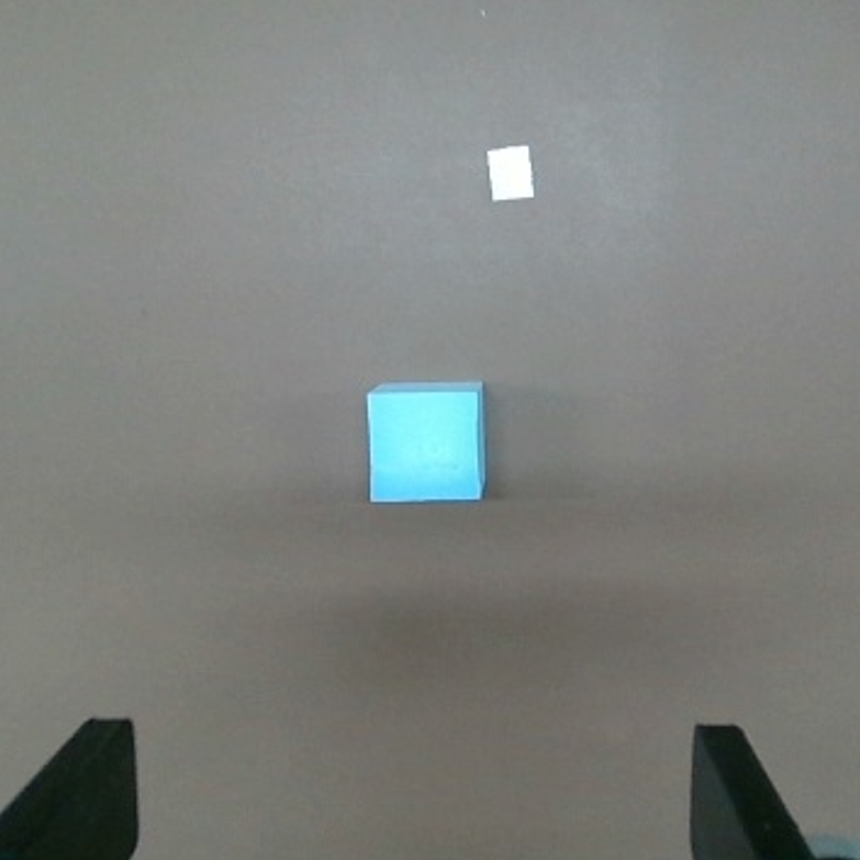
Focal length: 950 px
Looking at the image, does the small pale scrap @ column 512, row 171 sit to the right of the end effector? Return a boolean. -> True
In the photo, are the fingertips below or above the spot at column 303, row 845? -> Above
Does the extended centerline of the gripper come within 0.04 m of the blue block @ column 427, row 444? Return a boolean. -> True
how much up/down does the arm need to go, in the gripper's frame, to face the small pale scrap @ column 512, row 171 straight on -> Up by 0.153 m
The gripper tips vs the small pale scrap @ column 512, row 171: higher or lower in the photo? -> Lower
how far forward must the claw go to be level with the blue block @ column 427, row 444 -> 0.347 m
